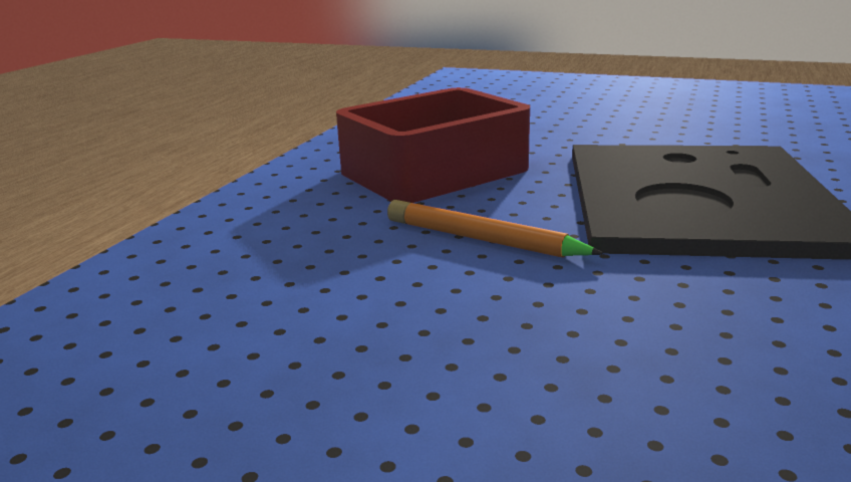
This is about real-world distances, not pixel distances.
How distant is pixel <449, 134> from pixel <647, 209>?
13 centimetres
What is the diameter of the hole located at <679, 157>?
2 centimetres
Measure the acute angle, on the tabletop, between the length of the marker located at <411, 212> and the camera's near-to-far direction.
58 deg
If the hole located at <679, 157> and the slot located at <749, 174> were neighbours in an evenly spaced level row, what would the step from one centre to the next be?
5 centimetres
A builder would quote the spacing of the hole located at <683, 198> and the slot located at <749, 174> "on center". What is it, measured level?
6 centimetres
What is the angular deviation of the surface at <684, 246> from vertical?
0 deg
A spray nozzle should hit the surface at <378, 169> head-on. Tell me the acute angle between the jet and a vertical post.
90 deg
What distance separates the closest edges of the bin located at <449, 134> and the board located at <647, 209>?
3 centimetres
